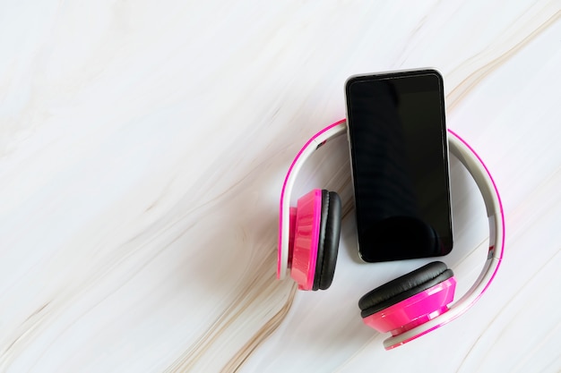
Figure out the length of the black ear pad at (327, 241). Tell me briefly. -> around 7.2 centimetres
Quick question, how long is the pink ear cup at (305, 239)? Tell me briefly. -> Somewhere around 7.3 centimetres.
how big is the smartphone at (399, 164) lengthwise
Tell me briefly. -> Roughly 14.9 centimetres.
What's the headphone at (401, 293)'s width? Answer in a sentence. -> It's about 16.5 centimetres across.
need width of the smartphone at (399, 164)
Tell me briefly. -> Something like 7.6 centimetres.
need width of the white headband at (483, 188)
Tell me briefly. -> Close to 17.4 centimetres.
